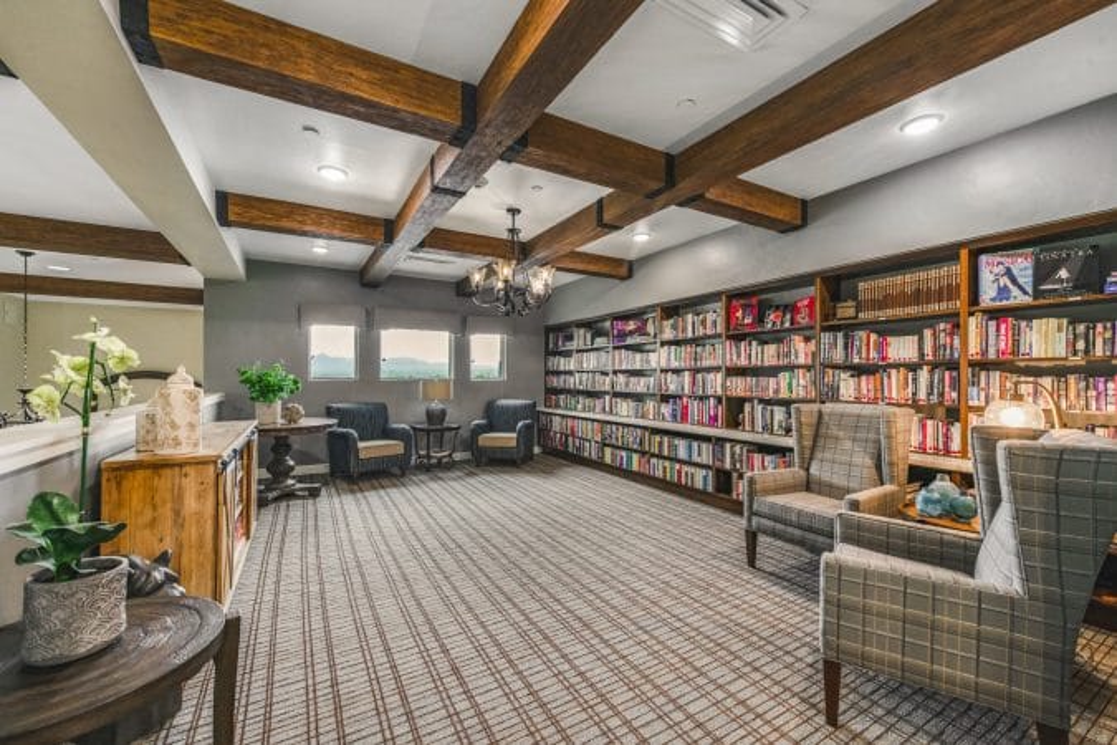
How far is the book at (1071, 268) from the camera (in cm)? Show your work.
Endpoints: (1033, 272), (1100, 272)
Real size ≈ 36.2 cm
Size in pixels = 1100 − 1033 = 67 px
Focal length ≈ 460 px
Depth = focal length × real size / size in pixels = 460 × 36.2 / 67 = 248.5 cm
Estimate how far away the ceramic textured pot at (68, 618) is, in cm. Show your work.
Endpoints: (84, 559), (84, 658)
Real size ≈ 21.5 cm
Size in pixels = 658 − 559 = 99 px
Depth = focal length × real size / size in pixels = 460 × 21.5 / 99 = 99.9 cm
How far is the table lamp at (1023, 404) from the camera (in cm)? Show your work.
Endpoints: (983, 416), (1063, 420)
Real size ≈ 37.9 cm
Size in pixels = √((1063 − 983)² + (420 − 416)²) = 80 px
Depth = focal length × real size / size in pixels = 460 × 37.9 / 80 = 217.9 cm
